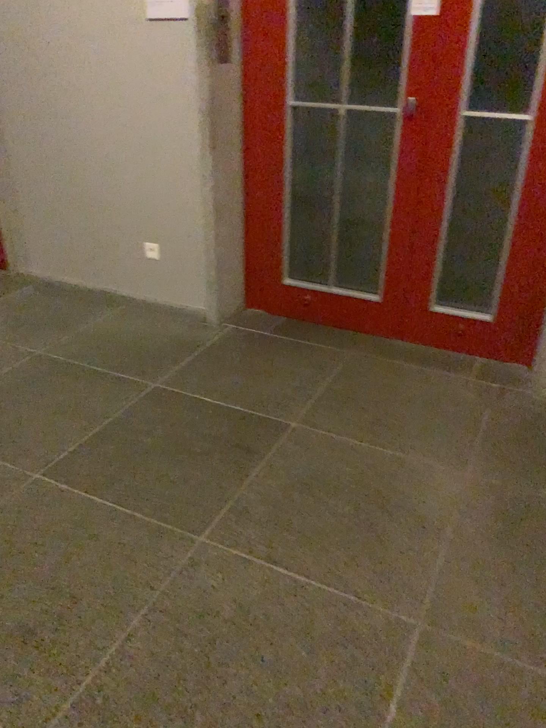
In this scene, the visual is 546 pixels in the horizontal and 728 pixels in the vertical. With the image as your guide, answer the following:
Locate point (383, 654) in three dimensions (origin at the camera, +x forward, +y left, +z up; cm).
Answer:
(151, -28, -74)

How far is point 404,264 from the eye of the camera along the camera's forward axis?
9.47 ft

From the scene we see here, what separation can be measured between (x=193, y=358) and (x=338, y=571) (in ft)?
4.61

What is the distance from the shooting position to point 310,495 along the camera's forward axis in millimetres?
2037

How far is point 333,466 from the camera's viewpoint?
7.12 feet

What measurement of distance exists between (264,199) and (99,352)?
1.13 meters

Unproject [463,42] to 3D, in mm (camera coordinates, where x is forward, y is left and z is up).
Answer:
(2391, -760, 1243)

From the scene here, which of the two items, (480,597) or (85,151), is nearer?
(480,597)

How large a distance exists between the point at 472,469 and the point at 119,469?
1.25 meters

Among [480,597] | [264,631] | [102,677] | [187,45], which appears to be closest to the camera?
[102,677]

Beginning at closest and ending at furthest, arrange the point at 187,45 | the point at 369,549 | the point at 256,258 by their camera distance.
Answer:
the point at 369,549
the point at 187,45
the point at 256,258

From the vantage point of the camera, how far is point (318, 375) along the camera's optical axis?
274 cm

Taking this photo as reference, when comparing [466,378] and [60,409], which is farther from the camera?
[466,378]

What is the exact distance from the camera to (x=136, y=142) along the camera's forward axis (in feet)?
9.68

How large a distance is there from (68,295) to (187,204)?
1.02 metres

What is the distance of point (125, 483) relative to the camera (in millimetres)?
2066

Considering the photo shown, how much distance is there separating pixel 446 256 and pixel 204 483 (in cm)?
155

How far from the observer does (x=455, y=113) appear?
250 centimetres

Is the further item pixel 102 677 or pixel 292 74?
pixel 292 74

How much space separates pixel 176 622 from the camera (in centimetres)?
158

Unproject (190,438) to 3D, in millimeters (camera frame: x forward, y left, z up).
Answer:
(2307, 311, -313)

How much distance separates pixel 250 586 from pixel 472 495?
83 cm

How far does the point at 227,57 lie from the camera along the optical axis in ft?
8.86
